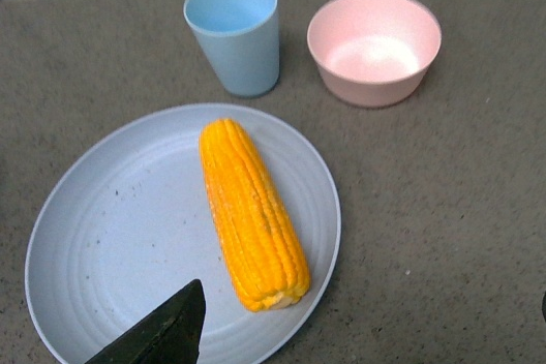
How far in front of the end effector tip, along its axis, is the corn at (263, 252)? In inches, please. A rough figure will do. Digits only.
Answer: 5
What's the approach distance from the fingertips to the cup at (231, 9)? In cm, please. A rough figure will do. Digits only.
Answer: 33
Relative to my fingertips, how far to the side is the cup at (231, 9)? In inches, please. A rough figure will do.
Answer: left 4
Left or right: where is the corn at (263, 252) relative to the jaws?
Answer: left
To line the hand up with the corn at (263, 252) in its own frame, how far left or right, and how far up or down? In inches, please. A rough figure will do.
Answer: left 2, down 4
